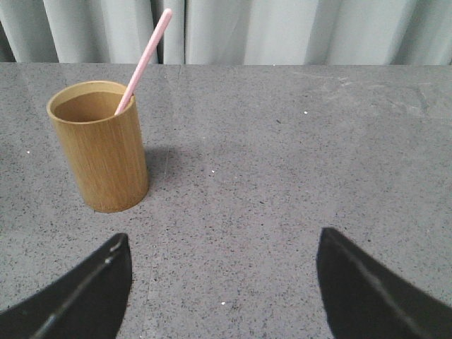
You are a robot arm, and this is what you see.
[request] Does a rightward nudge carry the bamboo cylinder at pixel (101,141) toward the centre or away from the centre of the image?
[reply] Toward the centre.
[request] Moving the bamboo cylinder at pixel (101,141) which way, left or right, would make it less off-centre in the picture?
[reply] Right.
